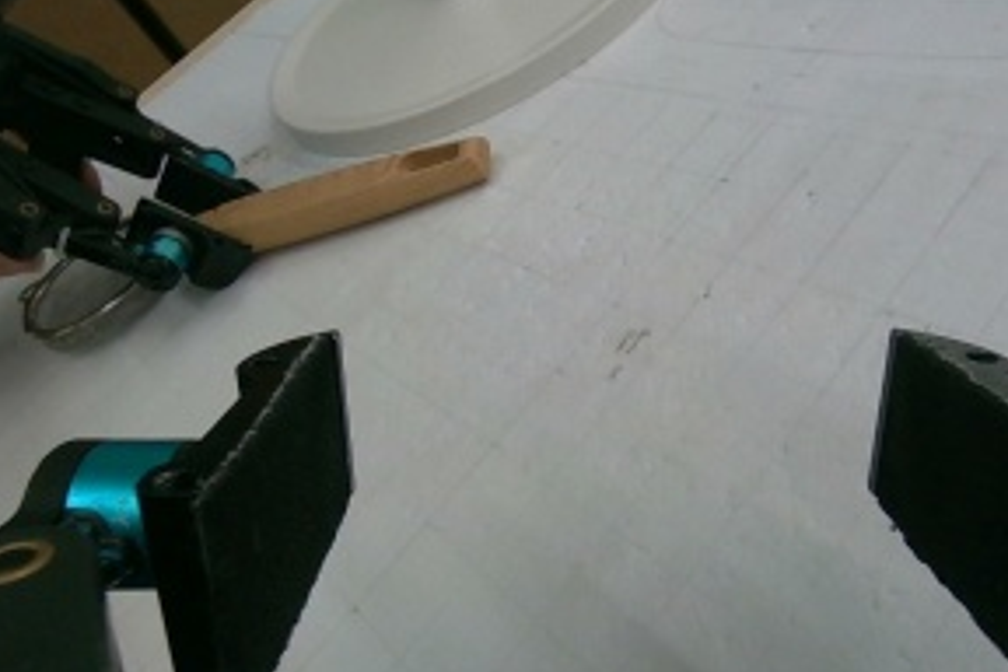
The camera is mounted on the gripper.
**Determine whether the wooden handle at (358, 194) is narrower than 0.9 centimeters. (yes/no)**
No.

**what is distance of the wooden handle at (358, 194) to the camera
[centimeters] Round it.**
26 centimeters.

